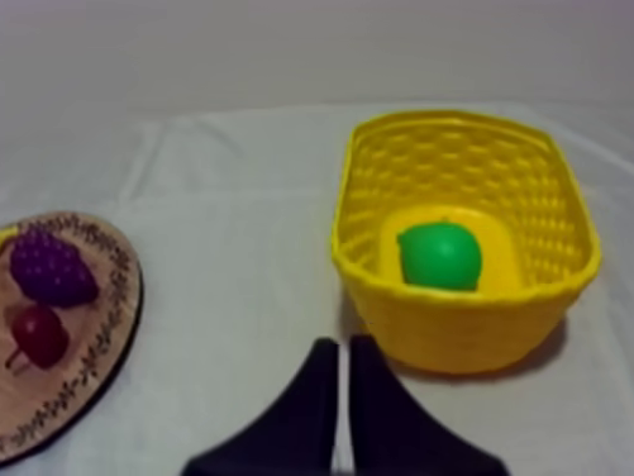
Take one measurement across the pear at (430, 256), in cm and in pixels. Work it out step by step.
True size ≈ 6.3 cm
Opposite edges: (400, 256), (481, 256)
Apparent size = 481 - 400 = 81 px
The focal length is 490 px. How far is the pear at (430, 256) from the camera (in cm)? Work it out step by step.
Distance from the camera = focal length · true size / apparent size = 490 · 6.3 / 81 = 38.1 cm
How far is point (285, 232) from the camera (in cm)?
46.5
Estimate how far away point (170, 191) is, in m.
0.517
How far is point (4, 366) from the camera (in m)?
0.335
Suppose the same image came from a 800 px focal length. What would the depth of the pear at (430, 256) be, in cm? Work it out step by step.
Distance from the camera = focal length · true size / apparent size = 800 · 6.3 / 81 = 62.2 cm
